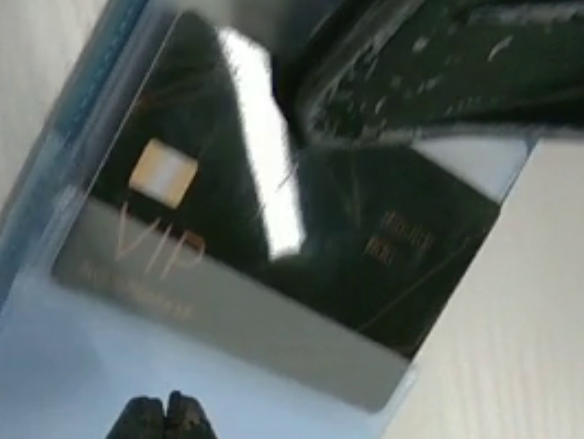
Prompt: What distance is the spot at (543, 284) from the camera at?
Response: It's roughly 22.7 centimeters from the lens.

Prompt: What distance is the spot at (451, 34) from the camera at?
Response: It's roughly 14.1 centimeters from the lens.

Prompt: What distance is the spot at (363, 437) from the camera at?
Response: It's roughly 19.9 centimeters from the lens.

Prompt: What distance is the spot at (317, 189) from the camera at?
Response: It's roughly 17.8 centimeters from the lens.

